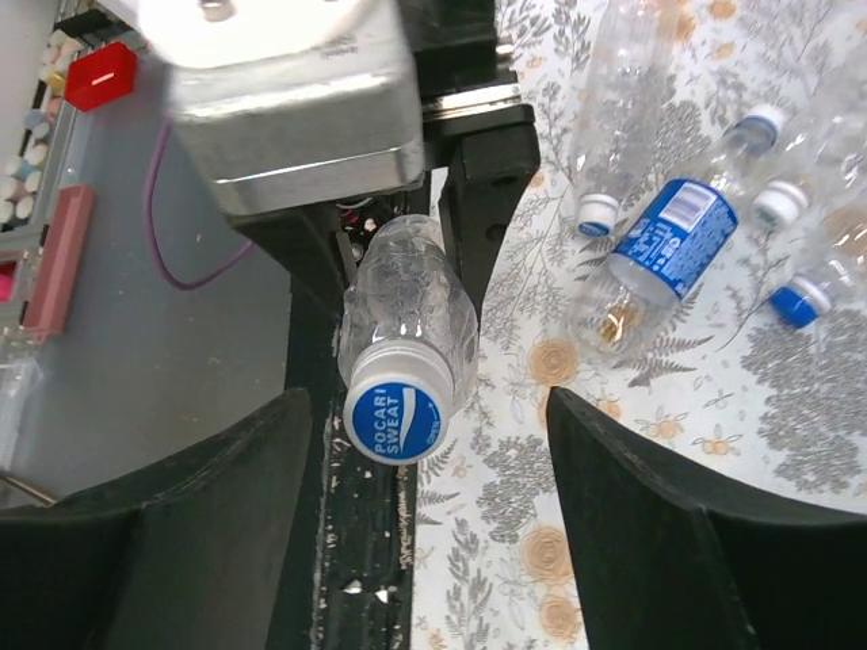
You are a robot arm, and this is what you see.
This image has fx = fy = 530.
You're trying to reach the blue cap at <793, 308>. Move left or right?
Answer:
right
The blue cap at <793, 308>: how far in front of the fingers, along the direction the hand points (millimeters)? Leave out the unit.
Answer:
162
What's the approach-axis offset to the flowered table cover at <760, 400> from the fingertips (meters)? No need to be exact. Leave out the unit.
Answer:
0.12
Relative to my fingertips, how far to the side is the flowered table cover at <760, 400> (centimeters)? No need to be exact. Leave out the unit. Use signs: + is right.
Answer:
23
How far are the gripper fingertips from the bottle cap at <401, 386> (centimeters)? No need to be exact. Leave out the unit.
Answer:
1
